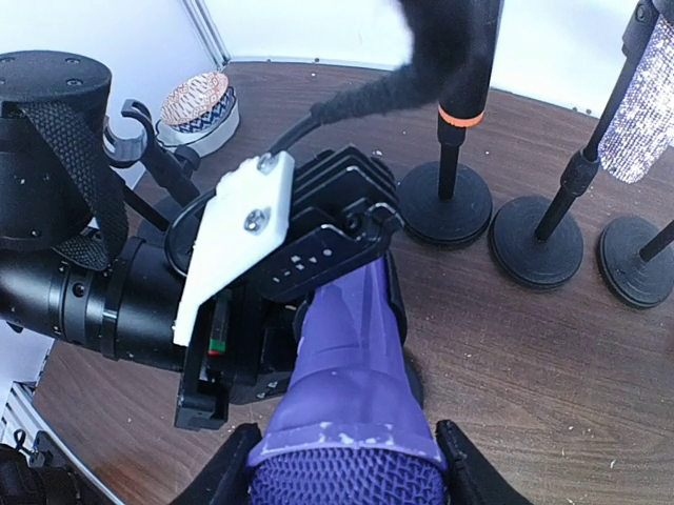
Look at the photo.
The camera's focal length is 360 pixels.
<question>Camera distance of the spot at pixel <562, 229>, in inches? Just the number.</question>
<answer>13.2</answer>
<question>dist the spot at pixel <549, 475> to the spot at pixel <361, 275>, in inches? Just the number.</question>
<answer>12.0</answer>
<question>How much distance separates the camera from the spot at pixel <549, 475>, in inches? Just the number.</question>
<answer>9.8</answer>
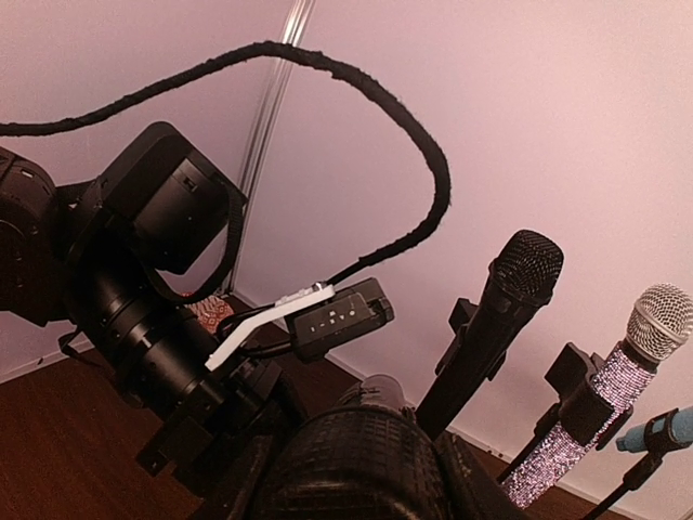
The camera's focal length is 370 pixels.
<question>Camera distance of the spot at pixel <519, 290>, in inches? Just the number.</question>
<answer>8.7</answer>
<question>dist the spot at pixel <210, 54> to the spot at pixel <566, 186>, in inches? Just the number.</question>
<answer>23.5</answer>
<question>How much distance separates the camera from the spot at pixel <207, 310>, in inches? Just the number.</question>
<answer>24.7</answer>
